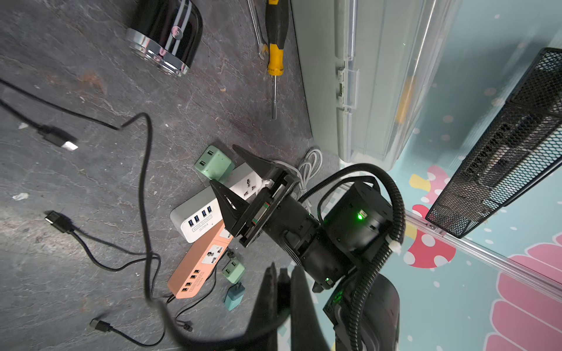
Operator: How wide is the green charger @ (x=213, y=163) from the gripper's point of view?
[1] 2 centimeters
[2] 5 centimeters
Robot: 2
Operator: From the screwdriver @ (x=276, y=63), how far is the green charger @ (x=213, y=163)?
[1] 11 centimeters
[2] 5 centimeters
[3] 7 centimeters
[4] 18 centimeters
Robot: 4
